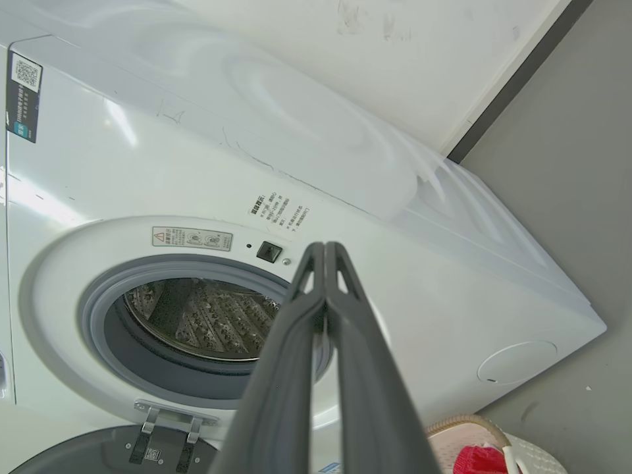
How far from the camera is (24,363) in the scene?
461 millimetres

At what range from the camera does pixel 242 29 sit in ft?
2.448

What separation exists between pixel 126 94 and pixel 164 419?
54.4cm

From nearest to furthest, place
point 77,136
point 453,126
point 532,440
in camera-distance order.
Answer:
point 77,136
point 532,440
point 453,126

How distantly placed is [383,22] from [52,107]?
2.366 feet

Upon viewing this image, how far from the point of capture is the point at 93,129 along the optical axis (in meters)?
0.256

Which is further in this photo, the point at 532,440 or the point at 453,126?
the point at 453,126

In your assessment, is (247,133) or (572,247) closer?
(247,133)

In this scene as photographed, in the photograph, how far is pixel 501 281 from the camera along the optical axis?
366 mm

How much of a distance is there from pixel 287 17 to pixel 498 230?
0.649 meters

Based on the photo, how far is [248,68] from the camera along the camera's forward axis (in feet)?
1.621

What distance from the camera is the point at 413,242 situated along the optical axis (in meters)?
0.328

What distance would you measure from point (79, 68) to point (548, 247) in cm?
71.7

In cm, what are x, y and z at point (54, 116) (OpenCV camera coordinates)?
(-20.5, -9.4, 25.0)

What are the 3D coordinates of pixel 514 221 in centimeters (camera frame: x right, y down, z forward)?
(40.0, -3.1, 64.0)

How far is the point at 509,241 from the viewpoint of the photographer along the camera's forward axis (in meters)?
0.499

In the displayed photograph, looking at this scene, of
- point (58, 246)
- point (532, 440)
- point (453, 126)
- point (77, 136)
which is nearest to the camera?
point (77, 136)

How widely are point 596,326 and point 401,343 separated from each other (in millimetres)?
272

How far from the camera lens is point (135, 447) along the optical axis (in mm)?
517

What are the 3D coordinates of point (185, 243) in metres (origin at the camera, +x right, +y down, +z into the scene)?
(-0.140, 0.007, 0.350)

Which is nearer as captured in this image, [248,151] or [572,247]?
[248,151]

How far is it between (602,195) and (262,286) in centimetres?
57.8

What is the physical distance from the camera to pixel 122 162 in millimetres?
273
